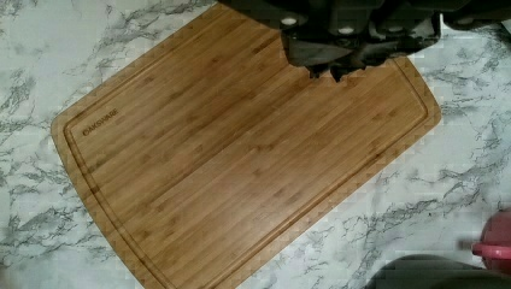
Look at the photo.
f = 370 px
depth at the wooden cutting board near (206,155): 45.0 centimeters
